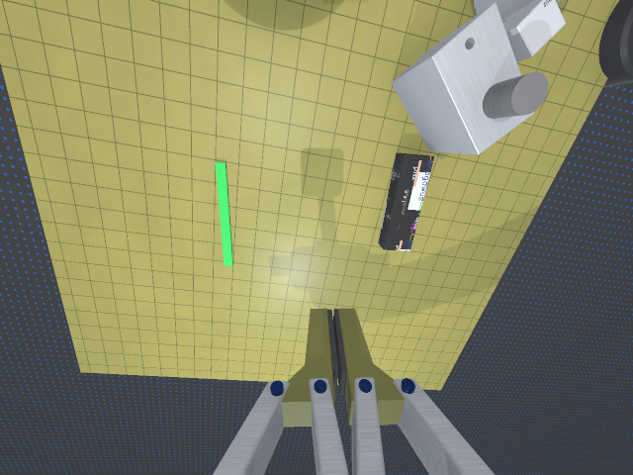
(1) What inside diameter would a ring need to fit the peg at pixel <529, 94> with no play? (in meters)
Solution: 0.024
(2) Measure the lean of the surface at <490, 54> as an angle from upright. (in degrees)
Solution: 90
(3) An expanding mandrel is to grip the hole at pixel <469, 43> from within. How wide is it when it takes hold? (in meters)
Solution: 0.007
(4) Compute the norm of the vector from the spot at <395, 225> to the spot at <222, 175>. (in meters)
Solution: 0.200
